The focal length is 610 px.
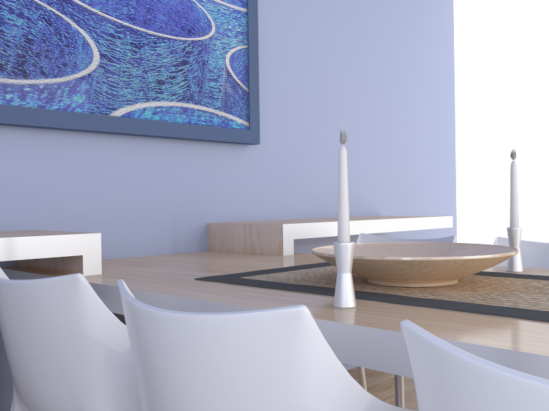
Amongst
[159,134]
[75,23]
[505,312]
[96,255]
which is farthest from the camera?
[159,134]

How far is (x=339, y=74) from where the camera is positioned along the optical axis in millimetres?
3320

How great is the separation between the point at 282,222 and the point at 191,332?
1.82 m

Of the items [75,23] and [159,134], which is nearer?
[75,23]

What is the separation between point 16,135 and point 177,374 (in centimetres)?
152

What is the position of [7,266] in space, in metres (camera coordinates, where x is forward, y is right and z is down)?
(2.07, -0.90, 0.20)

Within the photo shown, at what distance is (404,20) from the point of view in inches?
148

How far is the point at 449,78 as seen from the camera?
416 centimetres

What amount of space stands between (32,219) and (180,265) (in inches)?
21.9

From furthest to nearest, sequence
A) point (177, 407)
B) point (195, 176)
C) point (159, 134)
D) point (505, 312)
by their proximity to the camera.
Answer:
point (195, 176), point (159, 134), point (505, 312), point (177, 407)

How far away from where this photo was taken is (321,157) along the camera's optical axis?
3.21 meters

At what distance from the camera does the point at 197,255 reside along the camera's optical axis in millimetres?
2452

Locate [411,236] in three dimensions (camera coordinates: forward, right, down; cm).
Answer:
(381, 86, 19)

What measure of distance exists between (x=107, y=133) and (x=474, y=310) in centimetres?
167

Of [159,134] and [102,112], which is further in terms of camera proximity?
[159,134]

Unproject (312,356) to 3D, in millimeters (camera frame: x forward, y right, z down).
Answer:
(760, 47, 188)

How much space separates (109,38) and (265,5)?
93 cm

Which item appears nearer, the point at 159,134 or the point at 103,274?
the point at 103,274

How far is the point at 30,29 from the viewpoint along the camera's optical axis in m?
2.06

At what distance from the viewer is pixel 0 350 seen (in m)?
2.05

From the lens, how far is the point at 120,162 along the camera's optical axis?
2.37 metres

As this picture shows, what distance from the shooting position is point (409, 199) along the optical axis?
12.5ft

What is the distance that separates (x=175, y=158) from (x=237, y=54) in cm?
56
